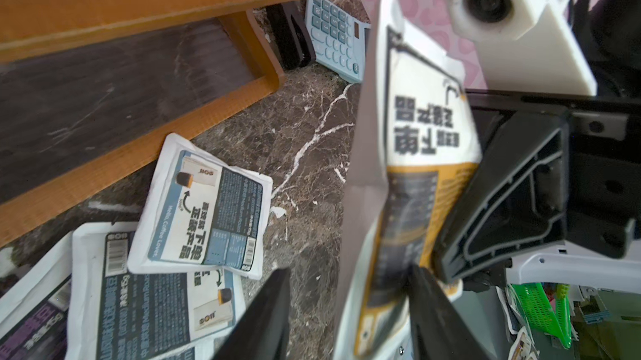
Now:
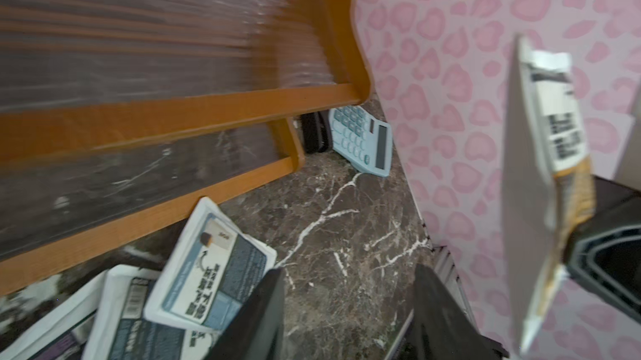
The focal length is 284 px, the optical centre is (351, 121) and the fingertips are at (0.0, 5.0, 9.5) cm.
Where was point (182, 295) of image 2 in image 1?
[171, 241]
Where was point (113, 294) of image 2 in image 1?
[86, 255]
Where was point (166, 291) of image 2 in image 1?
[150, 240]
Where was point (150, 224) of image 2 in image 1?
[109, 174]
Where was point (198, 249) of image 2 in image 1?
[178, 191]
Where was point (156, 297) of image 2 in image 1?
[139, 249]
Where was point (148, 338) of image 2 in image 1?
[143, 289]
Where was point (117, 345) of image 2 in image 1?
[108, 303]
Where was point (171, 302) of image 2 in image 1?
[159, 250]
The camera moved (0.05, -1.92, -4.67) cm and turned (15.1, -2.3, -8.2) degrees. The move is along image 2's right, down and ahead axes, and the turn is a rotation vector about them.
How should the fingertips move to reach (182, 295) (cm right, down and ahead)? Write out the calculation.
In image 1: (171, 241)
Lens distortion: small
Corrected for the turn = (171, 241) rotated by (-15.1, 2.3, 8.2) degrees = (139, 305)
Shift in x = 139 - 182 = -43 px
Pixels from centre = 139 - 351 = -212 px
Depth = (focal length * move right - pixels from centre * move ahead) / shift = (284 * 0.05 - (-212) * (-4.67)) / (-43) = (14.2 - 990.04) / (-43) = -975.84 / (-43) = 22.7 cm
Right of the camera ≈ -13.4 cm
Down from the camera ≈ 13.0 cm
From the fingertips = (right, down, depth) - fingertips = (-13.4, 13.0, 22.7) - (0.0, 5.0, 9.5) = (-13.4, 8.0, 13.2) cm
If I closed now, would that point be between the fingertips? no
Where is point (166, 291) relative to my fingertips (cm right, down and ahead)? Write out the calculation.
In image 1: (150, 240)
Lens distortion: small
Corrected for the turn = (150, 240) rotated by (-15.1, 2.3, 8.2) degrees = (117, 300)
Shift in x = 117 - 166 = -49 px
Pixels from centre = 117 - 351 = -234 px
Depth = (focal length * move right - pixels from centre * move ahead) / shift = (284 * 0.05 - (-234) * (-4.67)) / (-49) = (14.2 - 1092.78) / (-49) = -1078.58 / (-49) = 22.0 cm
Right of the camera ≈ -14.3 cm
Down from the camera ≈ 12.3 cm
From the fingertips = (right, down, depth) - fingertips = (-14.3, 12.3, 22.0) - (0.0, 5.0, 9.5) = (-14.3, 7.3, 12.5) cm
If I closed now, would that point be between the fingertips? no
